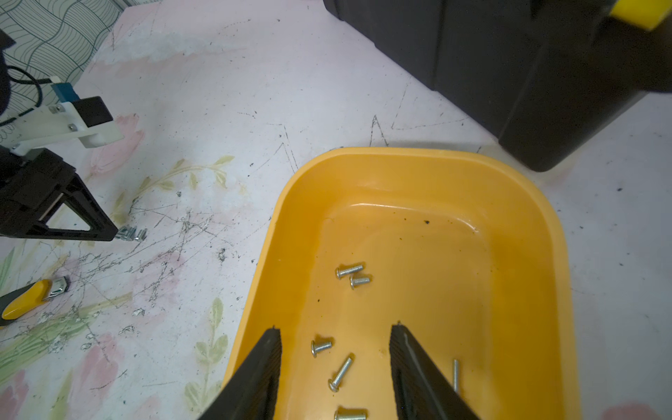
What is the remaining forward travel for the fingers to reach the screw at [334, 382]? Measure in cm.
4
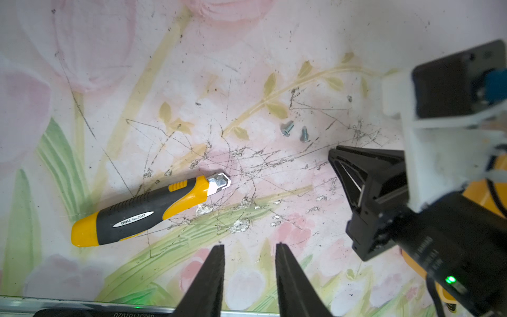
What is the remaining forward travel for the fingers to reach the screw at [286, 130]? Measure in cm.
14
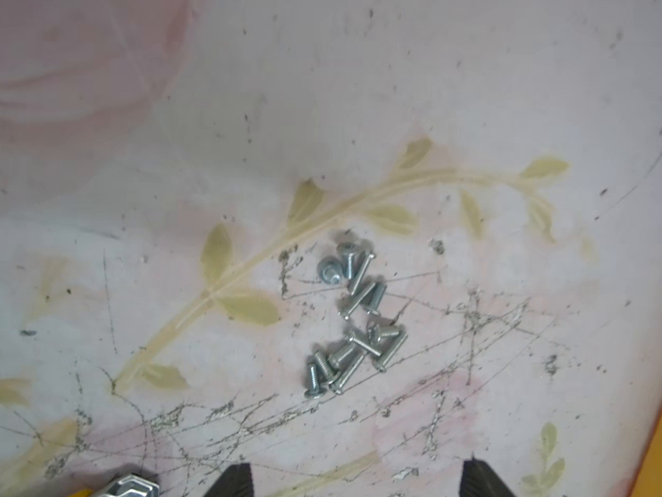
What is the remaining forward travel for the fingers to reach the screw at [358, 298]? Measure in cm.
9
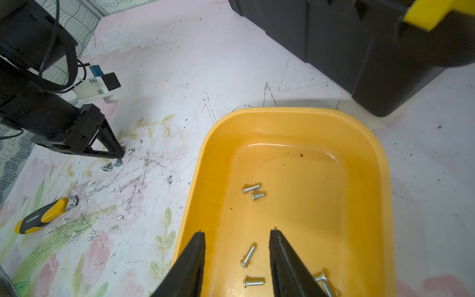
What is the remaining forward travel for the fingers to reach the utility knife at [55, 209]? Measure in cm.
18
